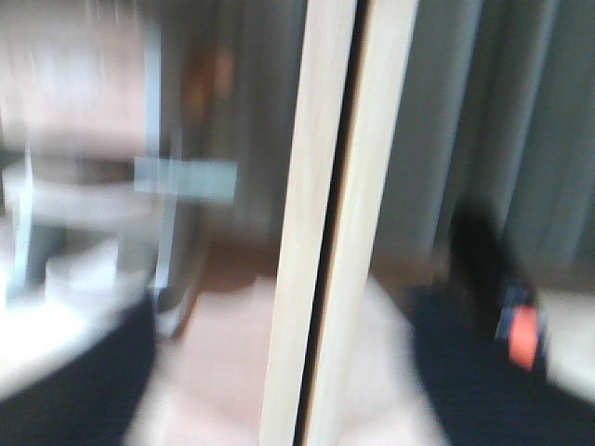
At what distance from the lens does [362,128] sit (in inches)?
6.39

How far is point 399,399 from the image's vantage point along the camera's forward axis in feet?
0.923

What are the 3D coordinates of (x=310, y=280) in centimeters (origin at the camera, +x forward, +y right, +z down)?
(19.9, 1.0, 3.4)

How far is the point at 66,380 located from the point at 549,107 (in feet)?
2.007

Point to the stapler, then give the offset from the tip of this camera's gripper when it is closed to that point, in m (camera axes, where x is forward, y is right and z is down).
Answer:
(521, 329), offset (0.187, 0.155, 0.055)

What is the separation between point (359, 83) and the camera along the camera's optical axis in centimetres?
15.6

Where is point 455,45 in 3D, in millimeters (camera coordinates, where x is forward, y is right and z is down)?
(518, 188, -175)

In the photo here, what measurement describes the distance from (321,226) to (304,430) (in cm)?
12.8

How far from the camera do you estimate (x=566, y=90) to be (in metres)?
0.545

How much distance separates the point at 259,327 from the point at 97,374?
0.251m

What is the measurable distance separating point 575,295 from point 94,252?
0.426 meters

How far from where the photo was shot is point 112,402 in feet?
0.297

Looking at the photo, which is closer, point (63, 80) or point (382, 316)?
point (63, 80)

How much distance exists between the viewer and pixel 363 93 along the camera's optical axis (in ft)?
0.517

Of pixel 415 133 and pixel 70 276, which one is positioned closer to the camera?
pixel 70 276

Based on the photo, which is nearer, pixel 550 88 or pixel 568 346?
pixel 568 346

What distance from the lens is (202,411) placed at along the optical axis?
0.814ft

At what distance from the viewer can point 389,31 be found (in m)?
0.155
